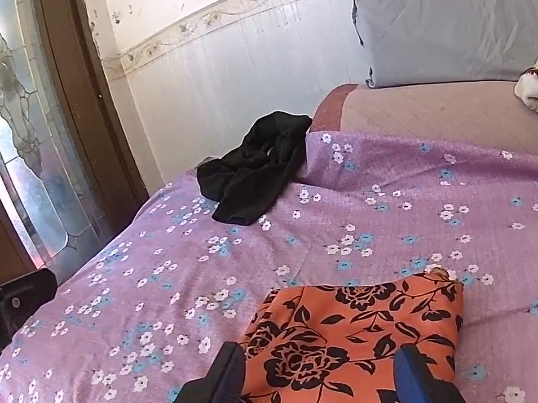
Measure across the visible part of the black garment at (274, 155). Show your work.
Physical size ≈ 26.0 cm
Opposite edges: (216, 201), (306, 131)
Apparent size = √((306 − 216)² + (201 − 131)²) = 114 px
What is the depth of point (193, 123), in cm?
110.7
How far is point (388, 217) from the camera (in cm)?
59.2
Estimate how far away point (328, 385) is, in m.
0.278
